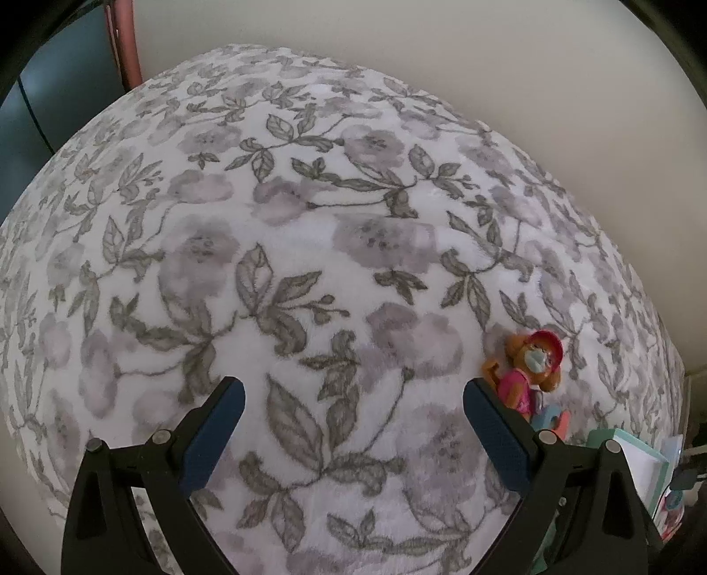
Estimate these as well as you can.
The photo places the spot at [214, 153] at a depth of 0.203 m.
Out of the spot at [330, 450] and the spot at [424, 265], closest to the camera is the spot at [330, 450].
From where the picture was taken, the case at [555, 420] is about 0.141 m away.
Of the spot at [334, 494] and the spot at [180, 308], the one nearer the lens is the spot at [334, 494].
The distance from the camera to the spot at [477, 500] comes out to 0.134 m.
